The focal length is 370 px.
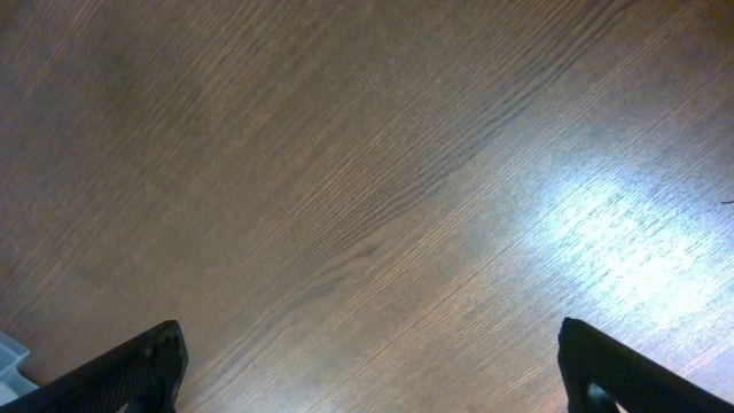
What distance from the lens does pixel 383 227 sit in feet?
1.00

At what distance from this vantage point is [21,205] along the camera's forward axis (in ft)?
1.01

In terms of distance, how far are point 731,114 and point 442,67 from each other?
22.0 centimetres

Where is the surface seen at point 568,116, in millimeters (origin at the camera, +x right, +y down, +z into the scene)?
(155, -67, 281)

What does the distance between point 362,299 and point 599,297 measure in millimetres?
202

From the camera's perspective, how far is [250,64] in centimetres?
27.7

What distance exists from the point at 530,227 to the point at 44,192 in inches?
15.77

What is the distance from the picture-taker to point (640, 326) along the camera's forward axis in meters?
0.32

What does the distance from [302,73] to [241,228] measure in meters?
0.13

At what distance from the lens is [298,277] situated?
0.32m

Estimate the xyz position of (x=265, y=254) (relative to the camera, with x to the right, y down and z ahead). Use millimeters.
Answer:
(-82, 41, 312)

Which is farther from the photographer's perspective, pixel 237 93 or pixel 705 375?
pixel 705 375

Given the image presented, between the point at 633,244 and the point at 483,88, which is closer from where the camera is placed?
the point at 483,88

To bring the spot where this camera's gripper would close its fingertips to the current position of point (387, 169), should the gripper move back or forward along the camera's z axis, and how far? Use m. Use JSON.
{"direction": "forward", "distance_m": 0.198}

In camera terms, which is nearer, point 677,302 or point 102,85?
point 102,85

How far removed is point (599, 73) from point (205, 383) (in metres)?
0.42

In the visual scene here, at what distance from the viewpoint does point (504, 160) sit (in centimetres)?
28.9

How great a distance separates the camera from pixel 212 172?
297mm

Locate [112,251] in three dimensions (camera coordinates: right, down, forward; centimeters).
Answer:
(-21.4, 4.0, 31.5)

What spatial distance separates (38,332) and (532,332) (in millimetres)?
444

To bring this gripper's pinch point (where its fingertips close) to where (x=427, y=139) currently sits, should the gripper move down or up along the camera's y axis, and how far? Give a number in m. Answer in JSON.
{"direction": "up", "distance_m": 0.085}

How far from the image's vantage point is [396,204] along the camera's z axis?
300 mm

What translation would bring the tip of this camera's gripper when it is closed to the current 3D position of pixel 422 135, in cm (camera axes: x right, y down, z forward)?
(4.6, -8.8, 19.2)

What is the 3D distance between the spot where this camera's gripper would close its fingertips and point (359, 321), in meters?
0.24

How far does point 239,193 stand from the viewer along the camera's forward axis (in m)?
0.30
